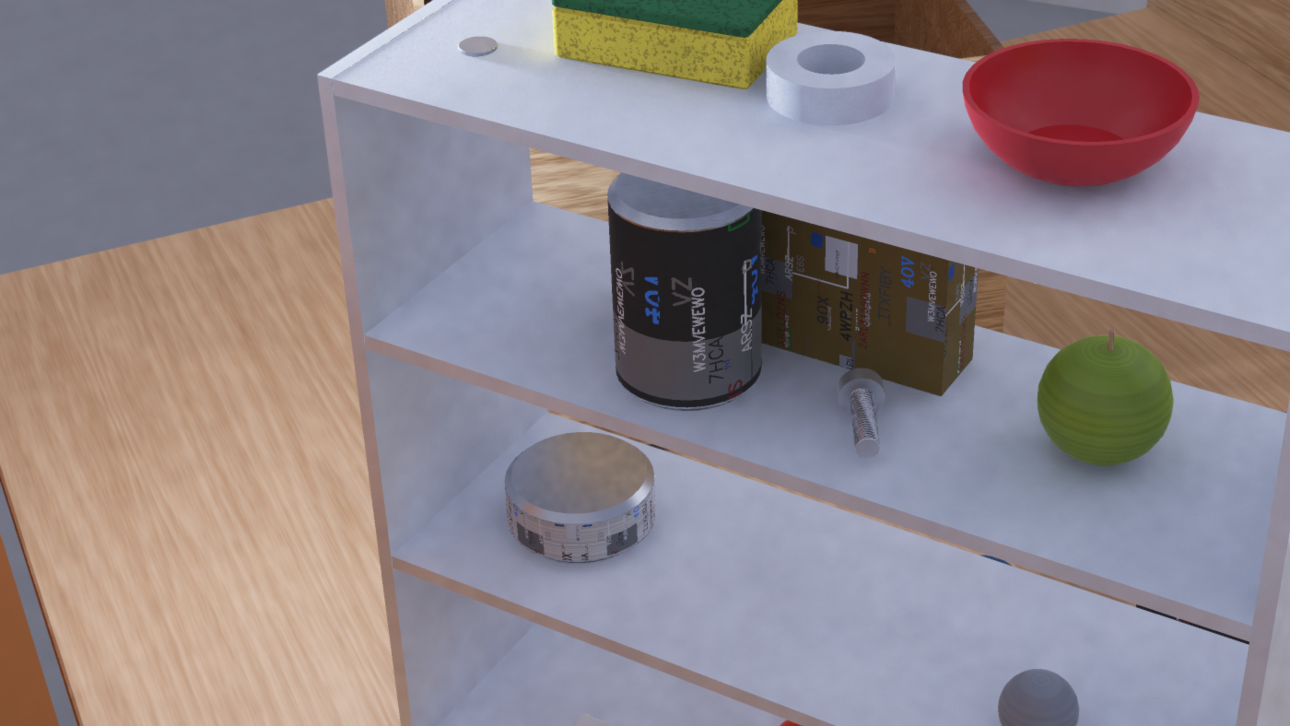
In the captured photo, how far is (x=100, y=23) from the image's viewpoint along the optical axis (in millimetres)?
4204

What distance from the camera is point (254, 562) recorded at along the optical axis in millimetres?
1476

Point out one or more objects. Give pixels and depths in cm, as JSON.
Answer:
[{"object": "bowl", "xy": [1079, 109], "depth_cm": 98.9}]

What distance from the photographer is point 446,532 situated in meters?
1.242

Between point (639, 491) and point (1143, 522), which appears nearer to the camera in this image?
point (1143, 522)

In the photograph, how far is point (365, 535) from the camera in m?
1.497

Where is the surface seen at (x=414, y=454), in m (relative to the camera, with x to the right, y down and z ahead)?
(-0.130, 0.051, 1.217)

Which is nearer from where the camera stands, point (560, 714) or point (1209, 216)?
point (1209, 216)

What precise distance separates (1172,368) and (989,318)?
0.170 m

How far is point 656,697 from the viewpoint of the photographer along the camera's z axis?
1.340m

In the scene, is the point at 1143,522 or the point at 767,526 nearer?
the point at 1143,522

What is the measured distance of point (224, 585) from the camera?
4.780ft

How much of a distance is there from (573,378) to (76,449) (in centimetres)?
62.3

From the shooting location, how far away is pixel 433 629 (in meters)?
1.289

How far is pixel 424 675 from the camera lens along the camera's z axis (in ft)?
4.247

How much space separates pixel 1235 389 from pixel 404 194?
74.1 cm

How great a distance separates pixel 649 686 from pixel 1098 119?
0.520 meters

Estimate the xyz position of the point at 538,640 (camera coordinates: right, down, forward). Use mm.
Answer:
(-68, 178, 1387)
